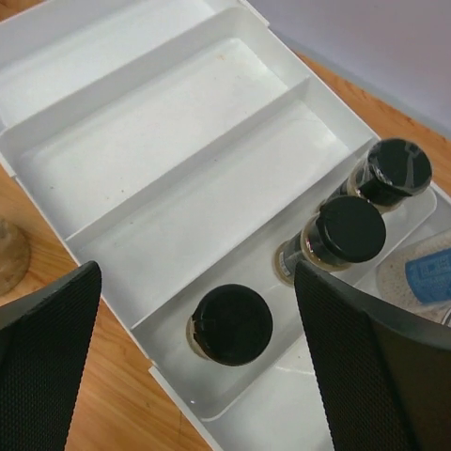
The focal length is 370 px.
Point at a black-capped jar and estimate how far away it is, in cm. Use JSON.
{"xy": [394, 173], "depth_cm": 22.2}
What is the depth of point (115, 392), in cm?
26.8
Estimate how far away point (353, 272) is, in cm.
31.0
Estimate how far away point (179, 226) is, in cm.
30.9
